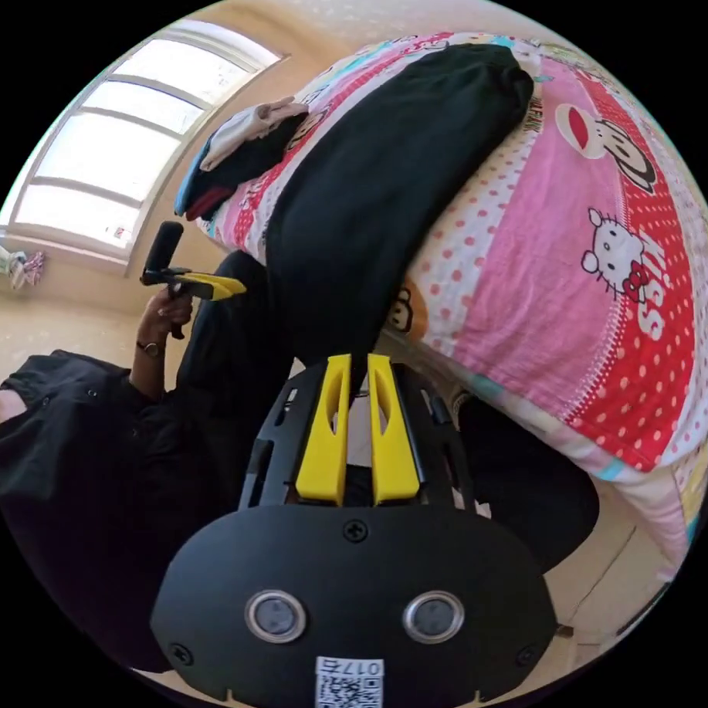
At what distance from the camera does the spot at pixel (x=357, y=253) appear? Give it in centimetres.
Depth: 14.3 cm.
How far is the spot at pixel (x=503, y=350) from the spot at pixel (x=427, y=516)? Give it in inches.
Just about 3.4 in.
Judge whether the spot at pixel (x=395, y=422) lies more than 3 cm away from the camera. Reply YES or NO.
YES
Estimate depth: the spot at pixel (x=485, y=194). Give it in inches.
Its depth is about 3.7 in.
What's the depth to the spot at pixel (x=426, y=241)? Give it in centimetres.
11.7 cm.
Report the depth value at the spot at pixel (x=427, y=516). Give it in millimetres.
I'd say 44 mm.
